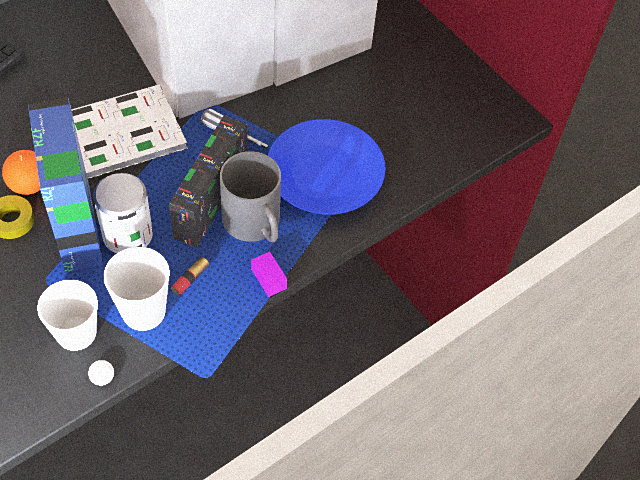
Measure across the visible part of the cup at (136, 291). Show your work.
True span: about 11.8 cm
Endpoints: (136, 247), (136, 329)
Apparent span = 329 - 247 = 82 px
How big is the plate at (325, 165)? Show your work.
True span: about 16.4 cm
Endpoints: (281, 180), (379, 149)
Apparent span = sqrt((379 - 281)^2 + (180 - 149)^2) = 103 px
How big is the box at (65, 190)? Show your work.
True span: about 24.9 cm
Endpoints: (47, 101), (81, 268)
Apparent span = sqrt((81 - 47)^2 + (268 - 101)^2) = 170 px
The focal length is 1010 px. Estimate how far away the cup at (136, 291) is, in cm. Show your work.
Distance from the camera = focal length * true span / apparent span = 1010 * 11.8 / 82 = 145.3 cm
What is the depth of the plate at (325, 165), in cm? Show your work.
Distance from the camera = focal length * true span / apparent span = 1010 * 16.4 / 103 = 160.8 cm
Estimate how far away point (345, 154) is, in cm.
161.4
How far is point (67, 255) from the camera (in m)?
1.439
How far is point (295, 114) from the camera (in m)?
1.660
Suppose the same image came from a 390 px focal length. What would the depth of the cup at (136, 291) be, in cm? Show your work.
Distance from the camera = focal length * true span / apparent span = 390 * 11.8 / 82 = 56.1 cm
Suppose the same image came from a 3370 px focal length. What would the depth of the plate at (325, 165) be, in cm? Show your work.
Distance from the camera = focal length * true span / apparent span = 3370 * 16.4 / 103 = 536.6 cm
